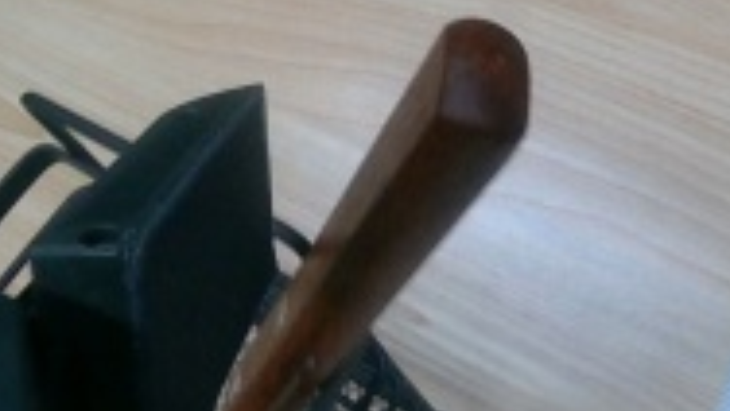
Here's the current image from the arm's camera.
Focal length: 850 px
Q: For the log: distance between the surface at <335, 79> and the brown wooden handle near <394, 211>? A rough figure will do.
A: 235 millimetres
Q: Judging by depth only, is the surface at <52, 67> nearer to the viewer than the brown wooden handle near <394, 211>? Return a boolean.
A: false
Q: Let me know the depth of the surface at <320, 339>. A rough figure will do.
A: 99 millimetres
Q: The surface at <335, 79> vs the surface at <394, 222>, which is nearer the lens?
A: the surface at <394, 222>
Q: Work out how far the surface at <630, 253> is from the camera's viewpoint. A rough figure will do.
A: 265 millimetres
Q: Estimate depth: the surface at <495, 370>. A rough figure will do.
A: 261 millimetres
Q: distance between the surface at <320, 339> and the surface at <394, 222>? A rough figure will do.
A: 16 millimetres
